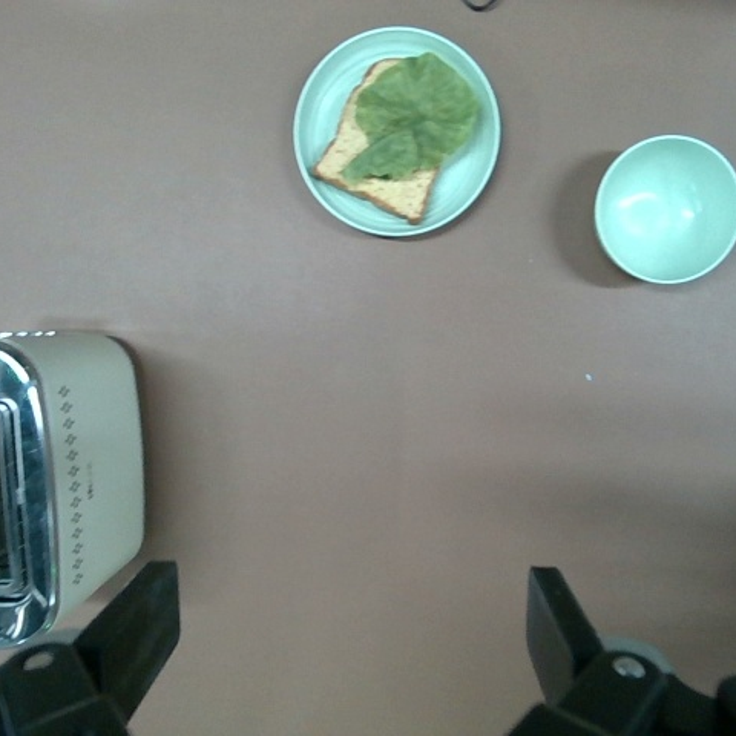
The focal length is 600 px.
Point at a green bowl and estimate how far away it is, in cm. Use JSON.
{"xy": [670, 195], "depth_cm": 58.0}
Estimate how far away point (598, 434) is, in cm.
61.7
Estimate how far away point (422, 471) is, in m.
0.625
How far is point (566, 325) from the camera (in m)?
0.609
